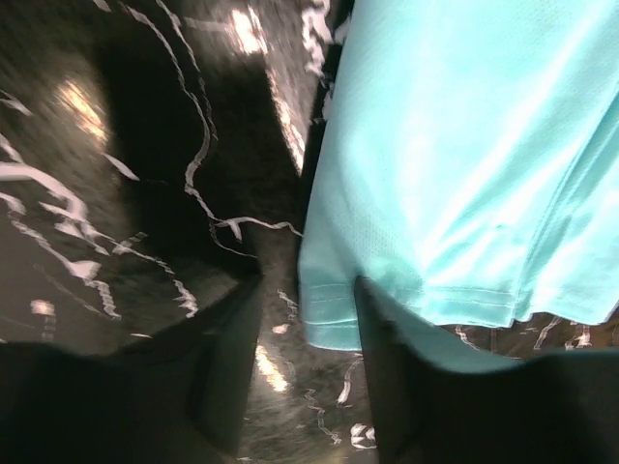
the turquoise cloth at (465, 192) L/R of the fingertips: right
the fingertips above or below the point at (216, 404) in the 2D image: above
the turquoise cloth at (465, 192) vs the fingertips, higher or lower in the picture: higher
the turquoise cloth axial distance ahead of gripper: 1.2 inches
